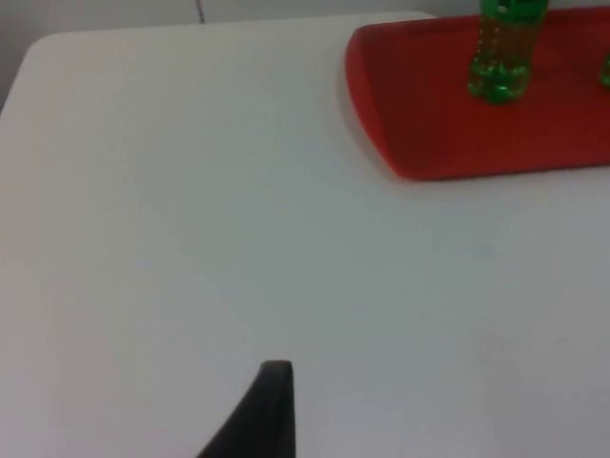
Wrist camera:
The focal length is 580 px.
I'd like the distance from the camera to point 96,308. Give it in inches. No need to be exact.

18 in.

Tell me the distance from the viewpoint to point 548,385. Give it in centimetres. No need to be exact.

41 cm.

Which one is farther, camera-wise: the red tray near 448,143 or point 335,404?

The red tray near 448,143.

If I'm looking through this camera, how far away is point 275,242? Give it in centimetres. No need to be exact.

50 cm.

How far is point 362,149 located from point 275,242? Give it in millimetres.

142 mm.

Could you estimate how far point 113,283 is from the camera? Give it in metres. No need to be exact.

0.47 m.

